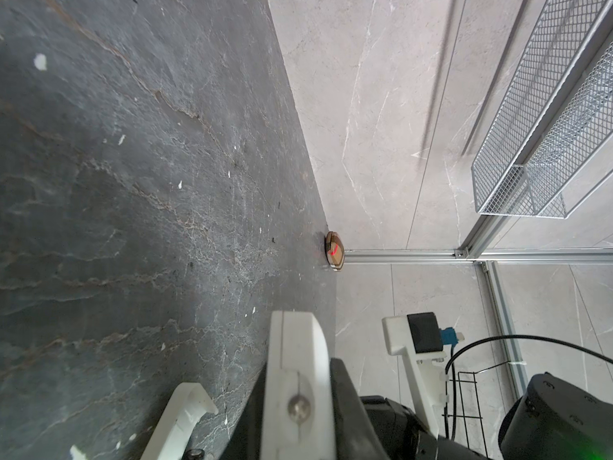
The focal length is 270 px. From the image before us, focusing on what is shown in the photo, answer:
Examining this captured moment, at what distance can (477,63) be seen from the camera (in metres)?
0.377

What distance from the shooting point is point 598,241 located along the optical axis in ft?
2.528

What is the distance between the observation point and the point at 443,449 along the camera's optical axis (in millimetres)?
217

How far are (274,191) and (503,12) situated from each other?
1.117ft

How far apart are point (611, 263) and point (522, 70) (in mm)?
809

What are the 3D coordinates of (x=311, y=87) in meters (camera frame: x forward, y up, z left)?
(0.422, 0.208, -0.008)

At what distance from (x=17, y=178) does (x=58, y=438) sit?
3.16 inches

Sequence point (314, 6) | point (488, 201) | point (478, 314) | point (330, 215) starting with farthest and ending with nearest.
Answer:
point (478, 314), point (330, 215), point (488, 201), point (314, 6)

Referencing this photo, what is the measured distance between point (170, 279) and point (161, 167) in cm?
5.5

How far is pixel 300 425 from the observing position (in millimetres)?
63

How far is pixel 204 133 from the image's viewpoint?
17.8 cm

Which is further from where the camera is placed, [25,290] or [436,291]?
[436,291]

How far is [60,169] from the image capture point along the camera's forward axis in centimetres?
9.3

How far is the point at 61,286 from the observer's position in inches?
3.68

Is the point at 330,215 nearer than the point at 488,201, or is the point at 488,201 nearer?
the point at 488,201

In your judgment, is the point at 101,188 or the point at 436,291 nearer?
the point at 101,188

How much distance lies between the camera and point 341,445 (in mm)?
66

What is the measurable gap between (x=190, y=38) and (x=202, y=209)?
0.321 ft

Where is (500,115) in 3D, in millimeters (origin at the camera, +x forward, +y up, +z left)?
(408, 161, -291)

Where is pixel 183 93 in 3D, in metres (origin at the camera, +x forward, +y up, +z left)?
(0.158, 0.074, 0.072)

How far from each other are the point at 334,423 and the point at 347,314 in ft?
2.824

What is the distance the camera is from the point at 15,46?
81 millimetres

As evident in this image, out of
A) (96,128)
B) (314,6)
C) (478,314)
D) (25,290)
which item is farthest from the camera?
(478,314)
